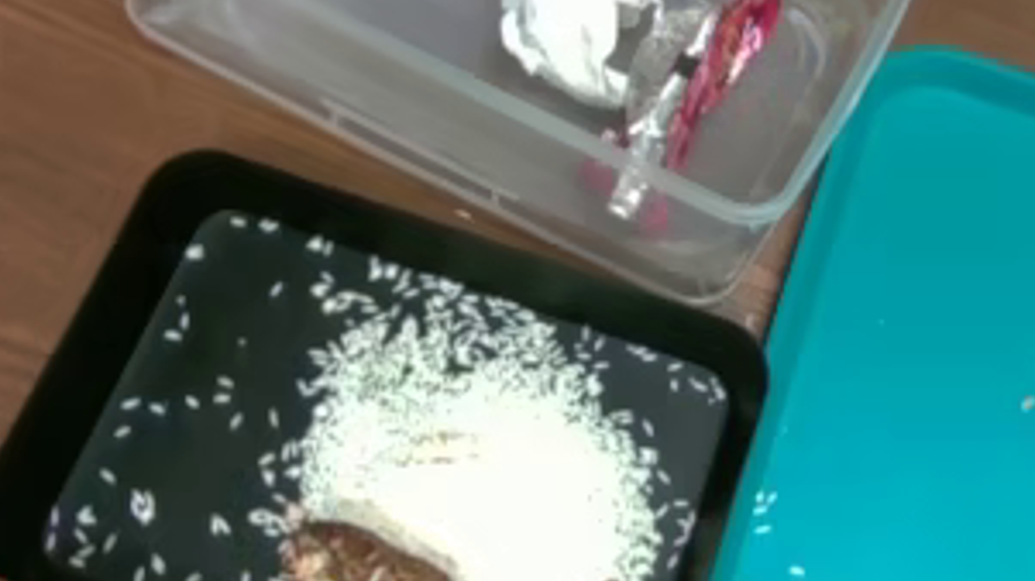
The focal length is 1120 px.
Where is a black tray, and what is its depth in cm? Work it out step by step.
Pixel: (180, 455)
Opposite edges: (57, 350), (707, 566)
Span in pixels = sqrt((707 - 57)^2 + (566 - 350)^2) = 685 px
True span ≈ 27.9 cm
Distance = focal length * true span / span in pixels = 1120 * 27.9 / 685 = 45.6 cm
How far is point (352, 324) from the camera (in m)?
0.475
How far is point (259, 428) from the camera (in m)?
0.456
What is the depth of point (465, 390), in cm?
47.0
